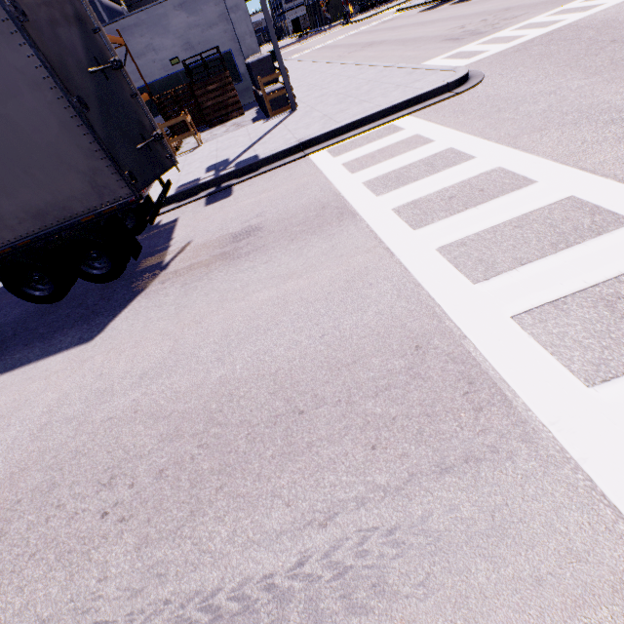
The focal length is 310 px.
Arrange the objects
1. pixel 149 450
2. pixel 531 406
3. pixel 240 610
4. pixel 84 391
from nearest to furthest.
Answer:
1. pixel 240 610
2. pixel 531 406
3. pixel 149 450
4. pixel 84 391

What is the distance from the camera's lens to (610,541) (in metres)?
1.76

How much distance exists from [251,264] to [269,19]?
33.0 ft

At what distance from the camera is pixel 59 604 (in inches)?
93.4

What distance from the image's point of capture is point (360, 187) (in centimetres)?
602

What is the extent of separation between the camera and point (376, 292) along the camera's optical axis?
3.80m

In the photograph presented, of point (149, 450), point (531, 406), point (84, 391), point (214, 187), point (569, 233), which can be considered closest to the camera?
point (531, 406)

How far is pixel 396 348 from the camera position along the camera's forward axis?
10.3 feet

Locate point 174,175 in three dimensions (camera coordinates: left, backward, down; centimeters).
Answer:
(453, -1025, -450)

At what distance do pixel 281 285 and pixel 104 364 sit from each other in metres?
2.72

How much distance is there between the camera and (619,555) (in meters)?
1.72

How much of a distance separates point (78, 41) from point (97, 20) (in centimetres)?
58

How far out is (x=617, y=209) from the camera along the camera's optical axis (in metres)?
3.59

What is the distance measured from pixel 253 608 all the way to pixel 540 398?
2.51m

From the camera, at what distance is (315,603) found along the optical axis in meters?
1.95

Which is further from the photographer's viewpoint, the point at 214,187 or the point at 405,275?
the point at 214,187

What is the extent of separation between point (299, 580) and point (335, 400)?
1.31m

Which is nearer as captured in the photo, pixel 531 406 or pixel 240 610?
pixel 240 610

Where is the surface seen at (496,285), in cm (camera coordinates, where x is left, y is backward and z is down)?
(-197, -332, -29)

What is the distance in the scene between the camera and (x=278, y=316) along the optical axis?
13.2ft

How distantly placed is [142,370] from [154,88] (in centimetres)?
1927

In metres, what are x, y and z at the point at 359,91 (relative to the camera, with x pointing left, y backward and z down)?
(-1.67, -11.02, -7.80)

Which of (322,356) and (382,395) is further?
(322,356)
